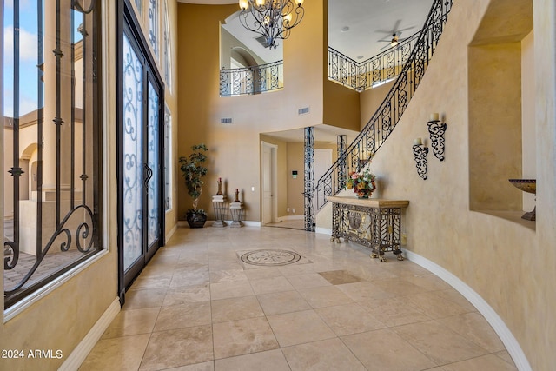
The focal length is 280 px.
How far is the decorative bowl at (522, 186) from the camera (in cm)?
209.2
